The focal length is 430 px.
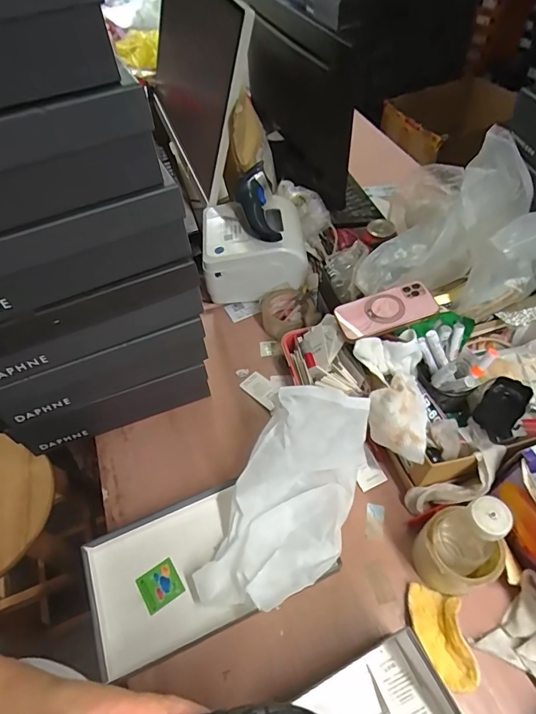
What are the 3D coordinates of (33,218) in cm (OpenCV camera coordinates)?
(-22.8, -13.4, 41.2)

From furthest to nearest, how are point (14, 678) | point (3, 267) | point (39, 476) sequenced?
point (39, 476) → point (3, 267) → point (14, 678)

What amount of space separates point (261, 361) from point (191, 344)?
0.19 metres

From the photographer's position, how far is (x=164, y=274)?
51.7cm

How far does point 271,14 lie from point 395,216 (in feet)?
1.70

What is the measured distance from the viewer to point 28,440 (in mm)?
632

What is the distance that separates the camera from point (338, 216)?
0.95 metres

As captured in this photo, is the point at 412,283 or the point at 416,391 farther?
the point at 412,283

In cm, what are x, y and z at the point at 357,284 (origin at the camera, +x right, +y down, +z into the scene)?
(14.4, -11.7, 68.7)

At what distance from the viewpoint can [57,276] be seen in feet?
1.50

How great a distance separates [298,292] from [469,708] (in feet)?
2.12

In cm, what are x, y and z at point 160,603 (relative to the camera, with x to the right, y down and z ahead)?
(-13.8, 31.4, 54.3)

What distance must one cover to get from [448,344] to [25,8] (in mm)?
588

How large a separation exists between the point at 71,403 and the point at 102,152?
0.35 meters

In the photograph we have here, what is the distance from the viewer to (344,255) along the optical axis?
719 millimetres

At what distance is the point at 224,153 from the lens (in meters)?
0.82

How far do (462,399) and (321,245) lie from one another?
0.48 metres

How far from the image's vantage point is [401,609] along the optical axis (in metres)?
0.52

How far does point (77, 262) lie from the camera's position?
0.46 metres

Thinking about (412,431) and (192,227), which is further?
(192,227)

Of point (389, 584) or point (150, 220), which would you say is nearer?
point (150, 220)

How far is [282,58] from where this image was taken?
3.238ft

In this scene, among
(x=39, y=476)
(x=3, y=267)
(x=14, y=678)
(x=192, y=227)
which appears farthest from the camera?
(x=192, y=227)
